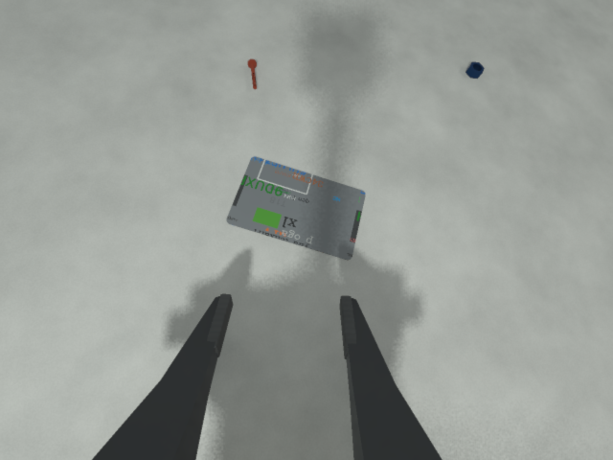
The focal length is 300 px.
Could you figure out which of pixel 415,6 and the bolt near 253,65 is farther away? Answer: pixel 415,6
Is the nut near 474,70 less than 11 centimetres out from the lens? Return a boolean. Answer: false
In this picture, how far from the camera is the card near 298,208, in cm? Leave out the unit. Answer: 20.3
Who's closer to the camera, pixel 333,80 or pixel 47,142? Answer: pixel 47,142
